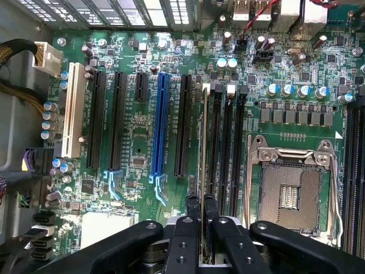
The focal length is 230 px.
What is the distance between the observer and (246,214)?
194 millimetres

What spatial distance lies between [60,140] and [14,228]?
0.089m

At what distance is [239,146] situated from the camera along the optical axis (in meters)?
0.194

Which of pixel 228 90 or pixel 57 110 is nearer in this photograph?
pixel 228 90

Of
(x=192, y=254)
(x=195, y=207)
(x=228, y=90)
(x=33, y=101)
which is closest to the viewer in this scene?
(x=192, y=254)

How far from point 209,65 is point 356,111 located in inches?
5.12

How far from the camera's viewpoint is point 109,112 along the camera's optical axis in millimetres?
212

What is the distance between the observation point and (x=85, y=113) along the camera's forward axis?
0.700 ft

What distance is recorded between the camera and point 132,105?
0.689ft

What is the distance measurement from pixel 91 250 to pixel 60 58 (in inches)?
7.77

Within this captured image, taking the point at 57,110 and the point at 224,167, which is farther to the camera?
the point at 57,110

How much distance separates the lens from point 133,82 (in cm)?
21.1

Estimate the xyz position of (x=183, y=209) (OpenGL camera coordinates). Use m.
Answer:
(0.002, -0.063, -0.202)

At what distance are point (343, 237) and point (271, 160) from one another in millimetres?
86

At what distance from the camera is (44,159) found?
0.666 ft

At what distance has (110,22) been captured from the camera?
0.204 metres

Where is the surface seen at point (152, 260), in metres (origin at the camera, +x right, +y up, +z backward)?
(-0.013, -0.053, -0.097)

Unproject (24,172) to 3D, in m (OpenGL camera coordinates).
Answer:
(-0.112, -0.023, -0.158)

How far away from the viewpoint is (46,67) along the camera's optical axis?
0.198m

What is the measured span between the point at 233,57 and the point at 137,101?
96mm

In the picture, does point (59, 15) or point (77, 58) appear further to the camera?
point (77, 58)

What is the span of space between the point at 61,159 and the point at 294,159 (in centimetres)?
21.3

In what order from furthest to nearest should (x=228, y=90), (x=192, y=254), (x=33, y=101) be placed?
(x=33, y=101) → (x=228, y=90) → (x=192, y=254)
